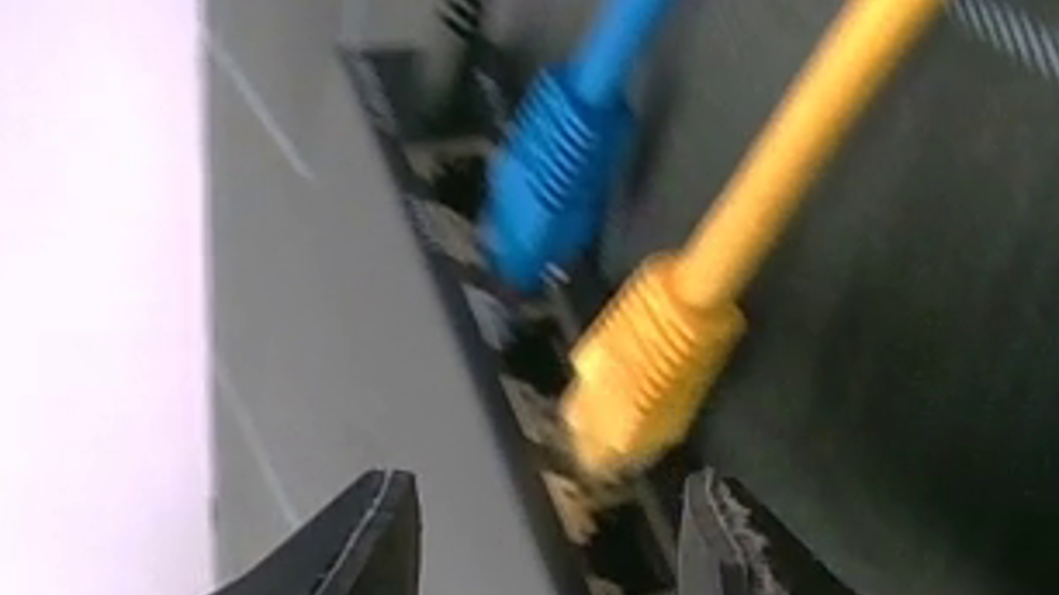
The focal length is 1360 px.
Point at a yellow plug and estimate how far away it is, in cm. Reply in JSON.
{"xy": [652, 358], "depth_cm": 15.2}
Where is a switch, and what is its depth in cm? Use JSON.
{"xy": [583, 548], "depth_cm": 16.4}
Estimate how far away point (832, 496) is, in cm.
15.2
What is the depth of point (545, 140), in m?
0.165
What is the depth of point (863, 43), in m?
0.120
